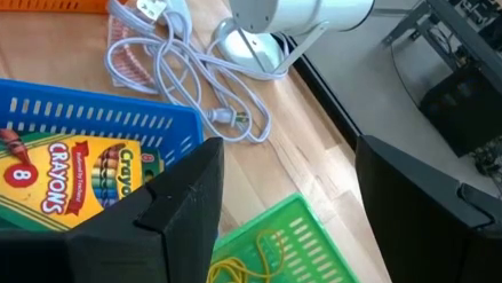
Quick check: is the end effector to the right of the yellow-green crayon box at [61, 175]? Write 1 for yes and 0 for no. 1
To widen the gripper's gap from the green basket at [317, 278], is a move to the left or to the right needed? left
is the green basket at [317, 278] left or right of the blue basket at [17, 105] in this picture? right
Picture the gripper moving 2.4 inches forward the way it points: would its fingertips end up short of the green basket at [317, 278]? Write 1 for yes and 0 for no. 1
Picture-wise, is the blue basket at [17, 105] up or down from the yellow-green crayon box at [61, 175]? up
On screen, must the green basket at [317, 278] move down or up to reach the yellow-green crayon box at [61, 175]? up
